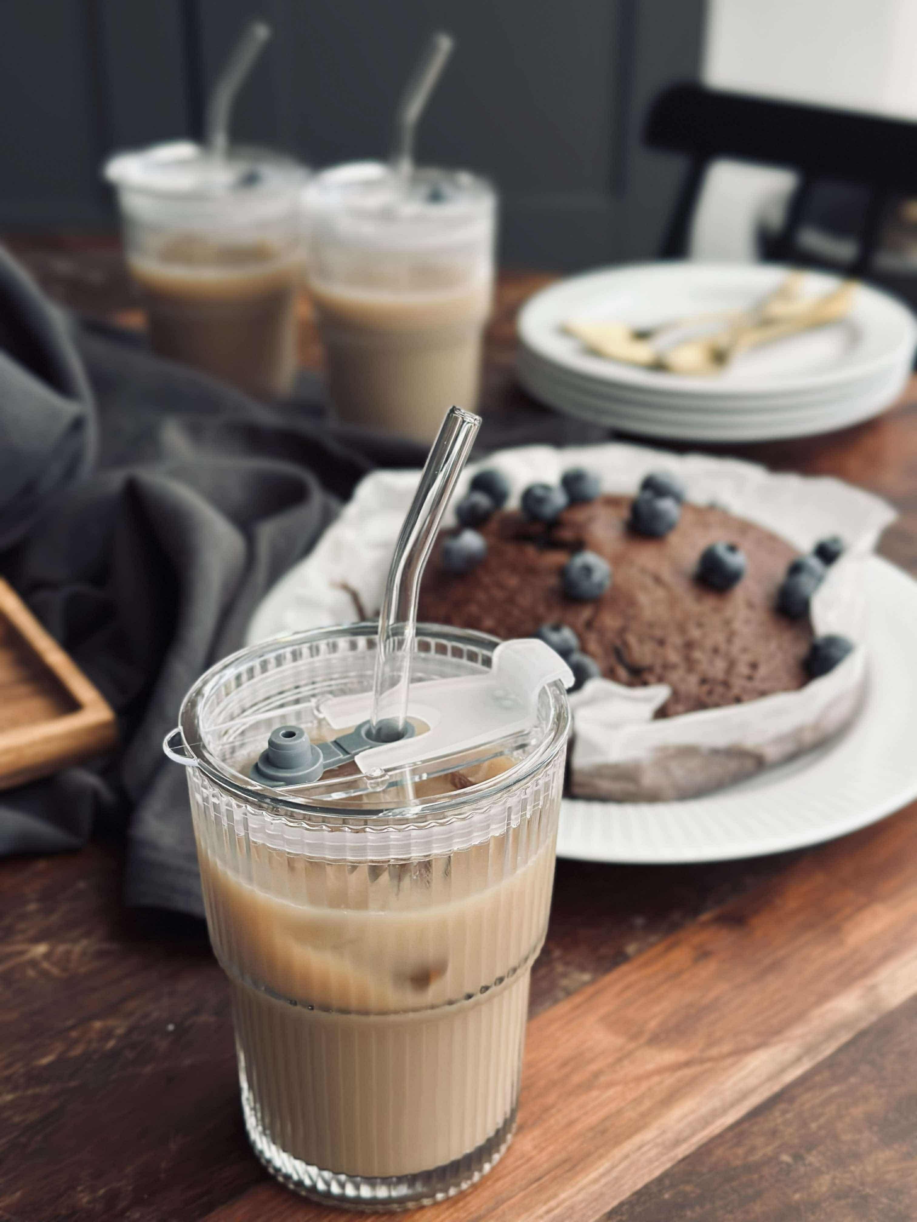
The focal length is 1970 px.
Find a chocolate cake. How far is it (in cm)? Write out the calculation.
Position in the image: (636, 599)
Edge pixels: (434, 559), (812, 636)
Span in the image = sqrt((812 - 434)**2 + (636 - 559)**2) = 386 px
True span ~ 13.6 cm
Distance from the camera = focal length * true span / span in the image = 1970 * 13.6 / 386 = 69.4 cm
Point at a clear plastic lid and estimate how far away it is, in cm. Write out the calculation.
Position in the image: (328, 705)
Edge pixels: (166, 742), (566, 705)
Span in the image = sqrt((566 - 166)**2 + (742 - 705)**2) = 402 px
True span ~ 10.1 cm
Distance from the camera = focal length * true span / span in the image = 1970 * 10.1 / 402 = 49.5 cm
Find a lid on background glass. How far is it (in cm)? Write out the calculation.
Position in the image: (206, 172)
Edge pixels: (105, 168), (306, 175)
Span in the image = sqrt((306 - 105)**2 + (175 - 168)**2) = 201 px
True span ~ 10.0 cm
Distance from the camera = focal length * true span / span in the image = 1970 * 10.0 / 201 = 98.0 cm
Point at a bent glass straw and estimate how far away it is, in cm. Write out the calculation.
Position in the image: (411, 573)
Edge pixels: (374, 737), (455, 407)
Span in the image = sqrt((455 - 374)**2 + (737 - 407)**2) = 340 px
True span ~ 8.4 cm
Distance from the camera = focal length * true span / span in the image = 1970 * 8.4 / 340 = 48.7 cm
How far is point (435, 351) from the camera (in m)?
0.96
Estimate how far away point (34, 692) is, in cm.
67.4
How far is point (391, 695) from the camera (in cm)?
49.2
